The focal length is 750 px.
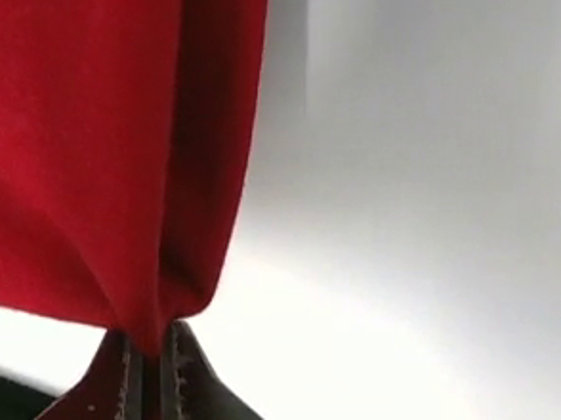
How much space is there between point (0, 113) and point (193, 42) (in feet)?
0.215

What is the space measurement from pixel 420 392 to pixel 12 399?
13.5 centimetres

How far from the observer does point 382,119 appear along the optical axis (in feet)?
0.504

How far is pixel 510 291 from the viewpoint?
0.542 feet

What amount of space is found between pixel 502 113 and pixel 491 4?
0.020 m

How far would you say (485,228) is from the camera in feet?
0.523

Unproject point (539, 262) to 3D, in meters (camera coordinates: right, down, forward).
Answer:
(0.052, 0.011, 0.160)

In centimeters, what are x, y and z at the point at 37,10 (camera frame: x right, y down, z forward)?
(-6.0, -4.9, 17.4)

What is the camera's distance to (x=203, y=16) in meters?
0.157

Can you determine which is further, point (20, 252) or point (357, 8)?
point (20, 252)

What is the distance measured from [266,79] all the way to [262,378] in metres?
0.090

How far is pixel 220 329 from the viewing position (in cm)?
20.2

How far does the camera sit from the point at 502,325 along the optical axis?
171 mm

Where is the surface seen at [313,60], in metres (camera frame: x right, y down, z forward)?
(0.006, -0.030, 0.151)

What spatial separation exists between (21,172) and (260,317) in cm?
7.7

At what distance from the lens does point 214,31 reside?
0.517 ft

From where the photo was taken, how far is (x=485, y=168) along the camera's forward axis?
15.2 cm

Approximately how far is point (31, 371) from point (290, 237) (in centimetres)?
11.7

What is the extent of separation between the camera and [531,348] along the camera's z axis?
0.171 m
